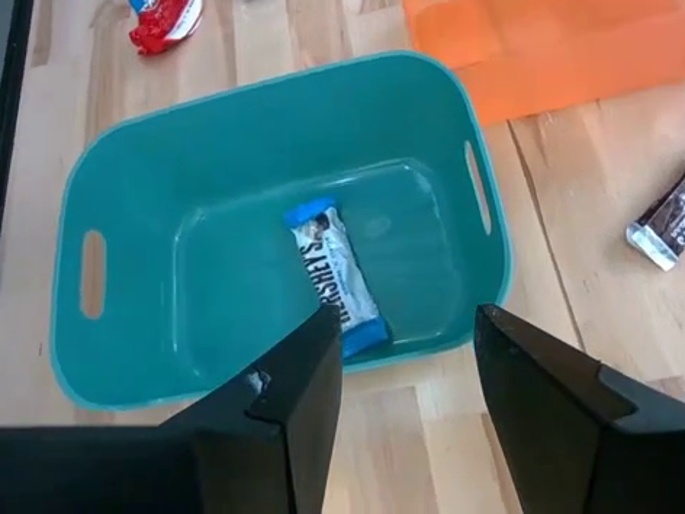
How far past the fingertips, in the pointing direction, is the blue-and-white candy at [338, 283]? 13.6 cm.
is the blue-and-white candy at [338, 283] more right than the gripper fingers No.
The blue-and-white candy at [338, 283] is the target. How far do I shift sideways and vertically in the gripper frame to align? Left by 3.1 cm and down by 5.1 cm.
